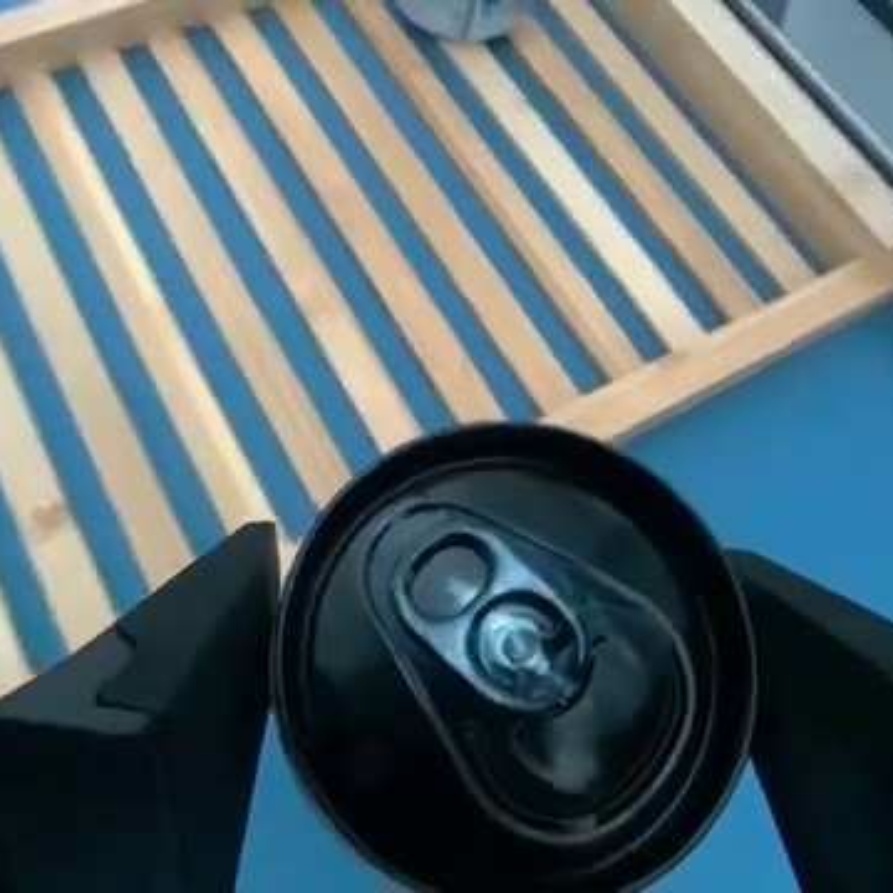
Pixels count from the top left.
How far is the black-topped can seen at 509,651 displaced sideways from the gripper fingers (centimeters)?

Estimate: 0.4 cm to the left.

